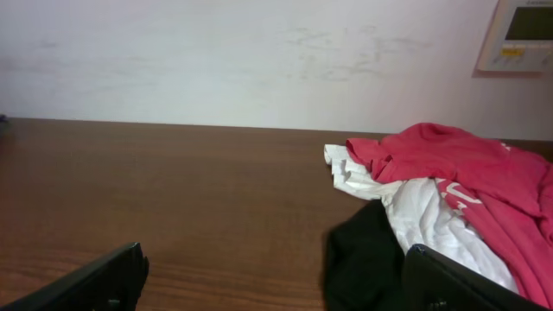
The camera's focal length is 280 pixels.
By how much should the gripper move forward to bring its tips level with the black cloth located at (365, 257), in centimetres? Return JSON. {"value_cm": 14.2}
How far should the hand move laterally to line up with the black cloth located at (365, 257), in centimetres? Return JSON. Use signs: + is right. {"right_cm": 9.2}
